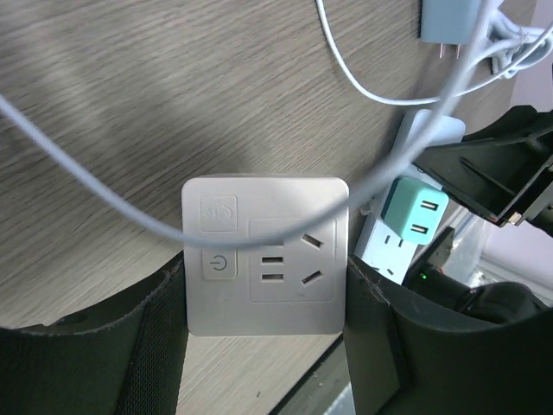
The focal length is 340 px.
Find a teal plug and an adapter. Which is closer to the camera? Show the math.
Teal plug: pixel (416, 205), depth ≈ 23.2 cm
Adapter: pixel (279, 289), depth ≈ 12.1 cm
Compare the depths: 12.1 < 23.2
Closer to the camera: adapter
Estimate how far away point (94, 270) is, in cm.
15.1
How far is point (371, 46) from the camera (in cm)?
22.2
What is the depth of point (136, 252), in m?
0.162
